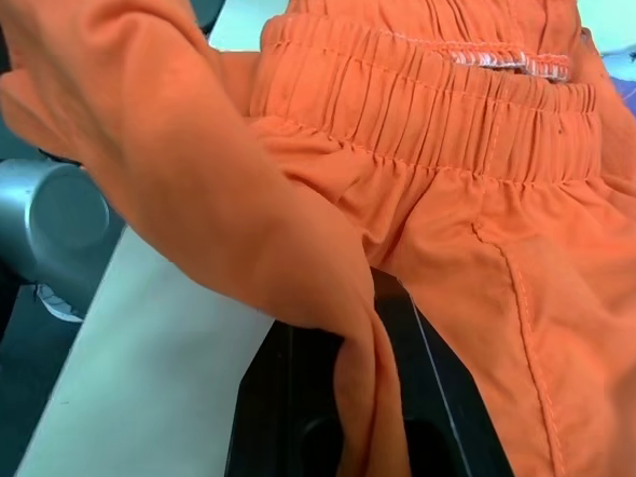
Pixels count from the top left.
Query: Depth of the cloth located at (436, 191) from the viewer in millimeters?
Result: 104
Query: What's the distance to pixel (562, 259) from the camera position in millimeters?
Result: 101
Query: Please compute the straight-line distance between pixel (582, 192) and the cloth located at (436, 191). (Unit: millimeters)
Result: 47
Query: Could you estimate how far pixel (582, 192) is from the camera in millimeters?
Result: 117
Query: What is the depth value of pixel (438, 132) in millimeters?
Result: 106
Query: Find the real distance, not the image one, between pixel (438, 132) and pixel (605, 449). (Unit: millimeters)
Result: 77
